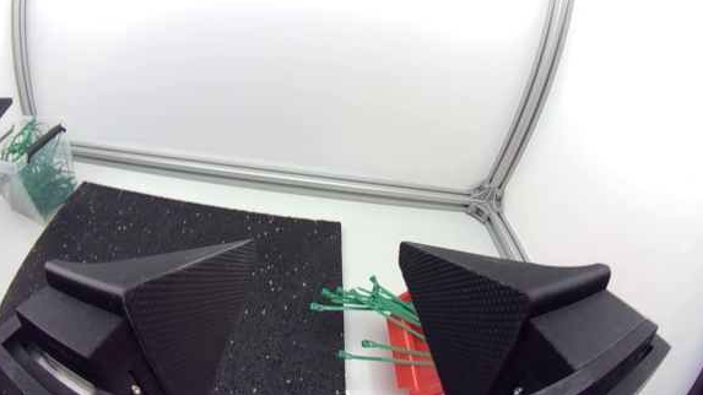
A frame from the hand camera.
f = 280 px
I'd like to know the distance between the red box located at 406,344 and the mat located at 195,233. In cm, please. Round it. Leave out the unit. 37
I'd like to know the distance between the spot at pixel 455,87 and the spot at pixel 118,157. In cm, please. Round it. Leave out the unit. 77
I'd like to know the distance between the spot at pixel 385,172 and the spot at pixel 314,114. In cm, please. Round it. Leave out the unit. 20
